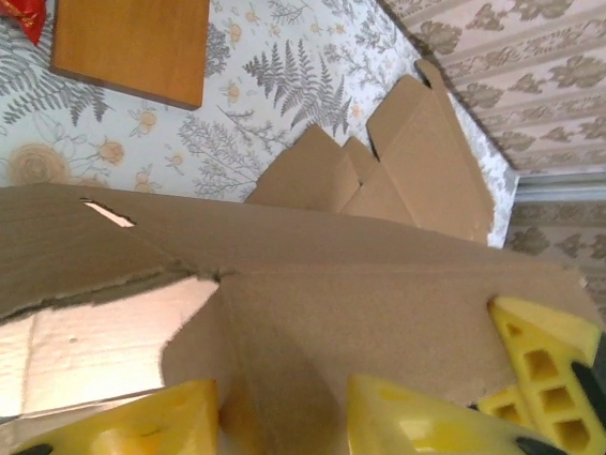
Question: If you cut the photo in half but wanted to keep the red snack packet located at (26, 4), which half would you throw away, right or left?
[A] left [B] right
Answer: B

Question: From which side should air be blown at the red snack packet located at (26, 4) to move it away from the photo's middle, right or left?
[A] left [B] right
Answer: B

